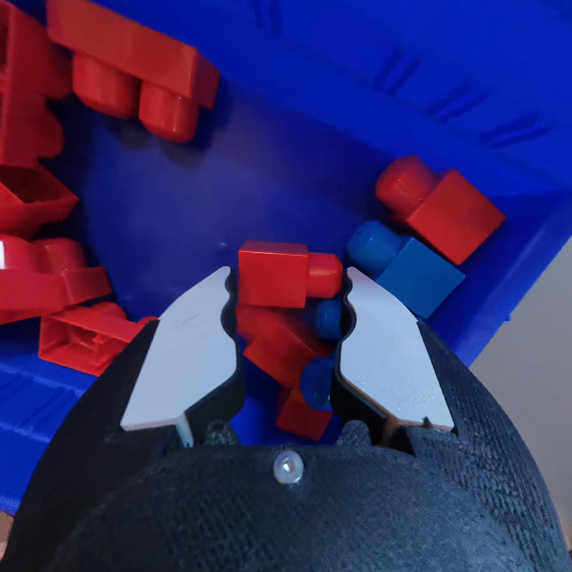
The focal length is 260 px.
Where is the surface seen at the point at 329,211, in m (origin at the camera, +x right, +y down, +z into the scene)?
(0.027, -0.045, 0.160)

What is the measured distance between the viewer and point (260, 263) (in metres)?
0.14

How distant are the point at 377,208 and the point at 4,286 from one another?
192mm

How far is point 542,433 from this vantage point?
0.21 meters

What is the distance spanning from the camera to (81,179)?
162mm

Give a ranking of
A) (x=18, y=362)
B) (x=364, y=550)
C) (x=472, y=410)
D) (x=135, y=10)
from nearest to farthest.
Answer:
(x=364, y=550)
(x=472, y=410)
(x=135, y=10)
(x=18, y=362)

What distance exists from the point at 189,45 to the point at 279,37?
4.3 centimetres

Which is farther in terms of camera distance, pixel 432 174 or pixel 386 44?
pixel 432 174

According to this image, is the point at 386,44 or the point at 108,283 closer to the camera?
the point at 386,44

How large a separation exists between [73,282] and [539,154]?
0.23 metres

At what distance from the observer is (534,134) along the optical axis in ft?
0.29

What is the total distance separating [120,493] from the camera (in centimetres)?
4.6

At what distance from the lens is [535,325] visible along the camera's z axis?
17.9 cm

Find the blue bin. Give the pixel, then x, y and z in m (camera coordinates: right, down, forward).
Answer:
(349, 42), at (0.020, -0.078, 0.084)

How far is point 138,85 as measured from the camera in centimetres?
13.2

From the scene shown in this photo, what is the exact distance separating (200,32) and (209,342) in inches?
5.04

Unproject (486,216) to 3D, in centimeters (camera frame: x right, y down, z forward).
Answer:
(9.9, -3.4, 12.7)

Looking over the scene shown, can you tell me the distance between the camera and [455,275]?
0.14 metres
